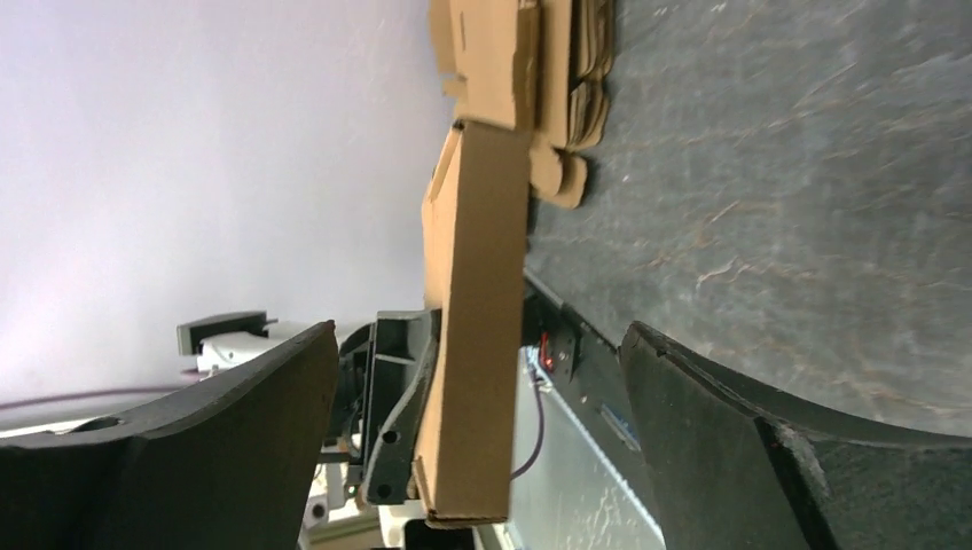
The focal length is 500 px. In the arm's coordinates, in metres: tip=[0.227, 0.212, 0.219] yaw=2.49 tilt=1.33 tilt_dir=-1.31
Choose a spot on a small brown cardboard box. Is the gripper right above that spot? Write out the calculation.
Small brown cardboard box: pixel (473, 205)
Spot straight below the gripper: (949, 279)
Offset right in the image ≈ -0.031 m
Offset up in the image ≈ 0.034 m
Image right, in the arm's axes = (cos(yaw), sin(yaw)) = (cos(2.49), sin(2.49)) = (-0.795, 0.606)
Image up, in the arm's axes = (-sin(yaw), cos(yaw)) = (-0.606, -0.795)
Move = offset right · image right + offset up · image up = -0.031 · (-0.795, 0.606) + 0.034 · (-0.606, -0.795) = (0.004, -0.046) m
Goal = tip + move = (0.227, 0.212) + (0.004, -0.046) = (0.231, 0.166) m
Length of the move = √(0.004² + (-0.046)²) = 0.046 m
Lined up (within 0.02 m)? 0.046 ≥ 0.02, so no
